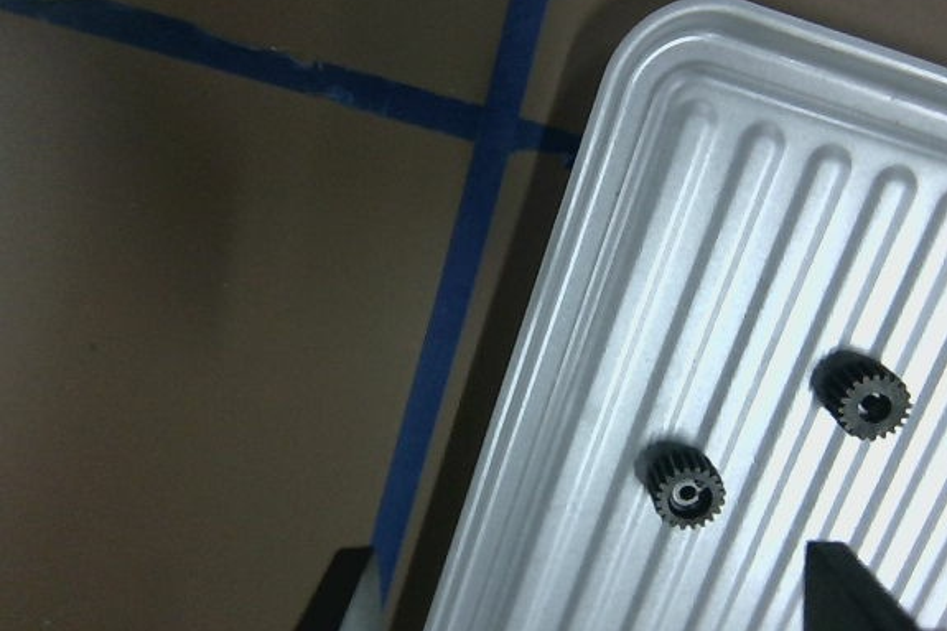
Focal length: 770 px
### What's the minimum gripper opening that fits around the small black bearing gear at <865, 397>?
~2.7cm

